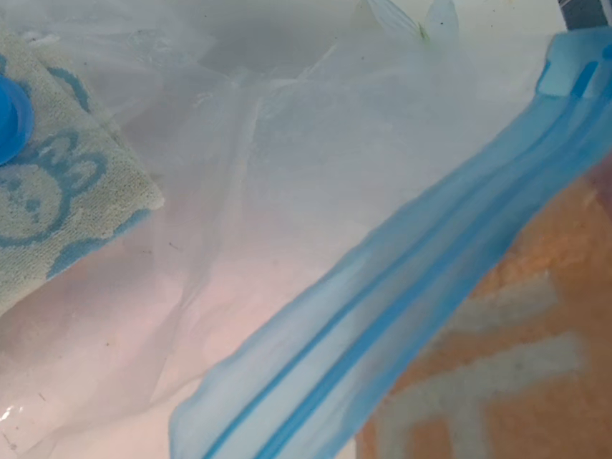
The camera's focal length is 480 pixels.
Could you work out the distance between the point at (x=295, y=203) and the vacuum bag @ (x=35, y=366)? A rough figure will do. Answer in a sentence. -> They're about 20cm apart.
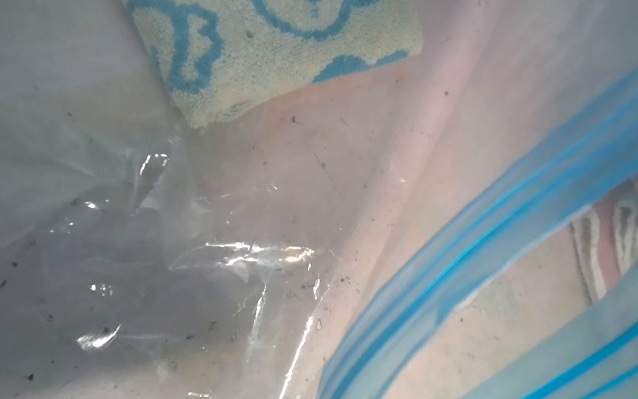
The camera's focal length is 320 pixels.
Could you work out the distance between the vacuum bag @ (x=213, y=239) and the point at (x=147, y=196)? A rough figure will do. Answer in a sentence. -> They're about 3cm apart.
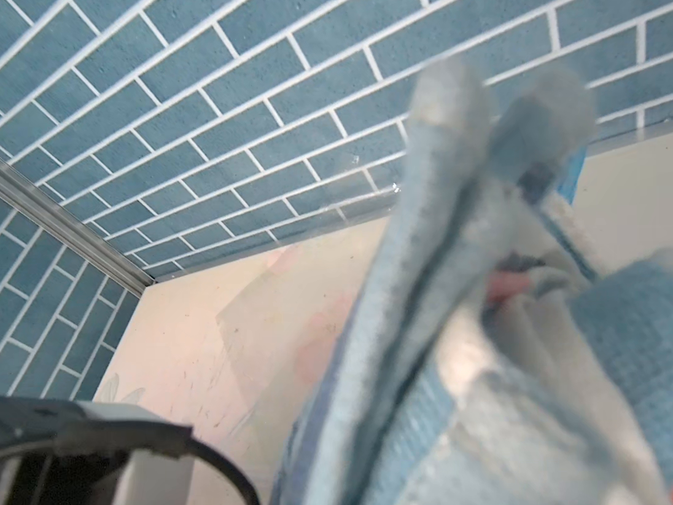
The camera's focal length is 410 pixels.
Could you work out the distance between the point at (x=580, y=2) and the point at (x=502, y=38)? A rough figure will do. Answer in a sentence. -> They're about 6cm apart.
